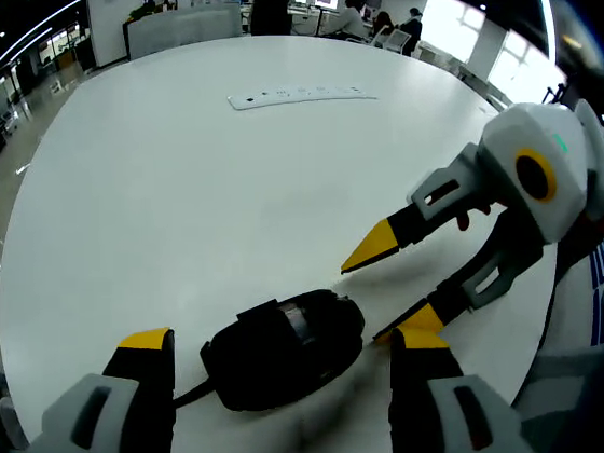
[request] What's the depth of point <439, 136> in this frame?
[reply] 0.384 m
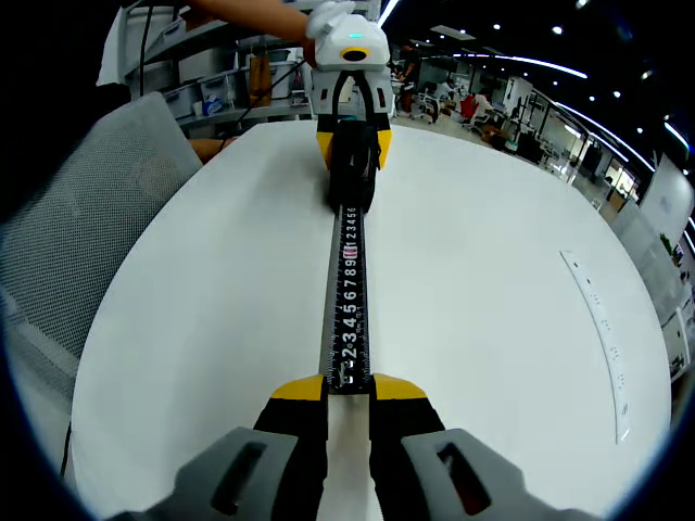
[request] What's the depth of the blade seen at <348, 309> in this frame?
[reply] 0.145 m
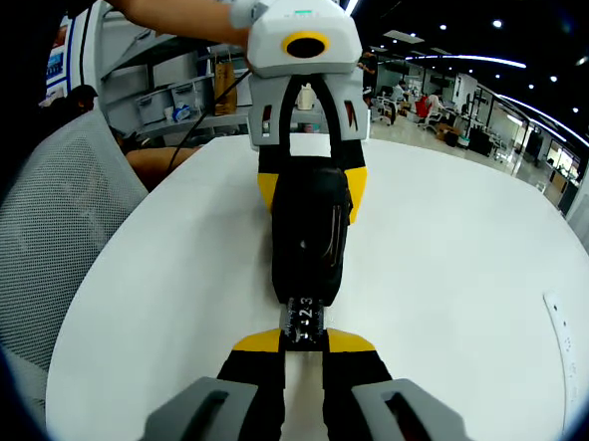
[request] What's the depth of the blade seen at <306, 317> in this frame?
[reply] 0.113 m
